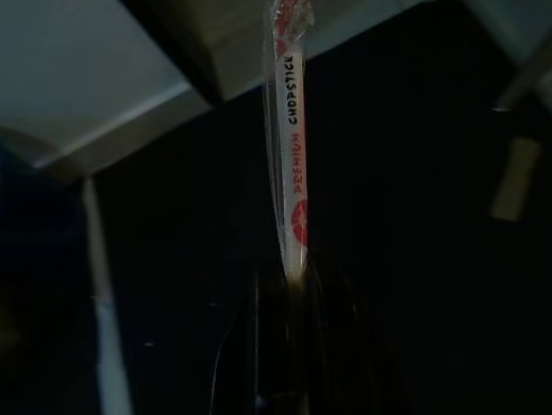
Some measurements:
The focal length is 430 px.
dist the wrapped chopstick packet at (291,159) to point (502,194)?
a: 27.5 inches
b: 13.2 inches
c: 57.3 inches
d: 119.1 inches
a

Find the real distance, not the image one, between point (505,170) and point (134,62).
a: 40.0 inches
b: 27.1 inches
b

Which is the closer of the two, the wrapped chopstick packet at (291,159) or point (505,170)?
a: point (505,170)
b: the wrapped chopstick packet at (291,159)
b

Point (70,136) and point (394,36): distance?
a: 14.9 inches
b: 8.0 inches
c: 27.9 inches
d: 52.0 inches
c

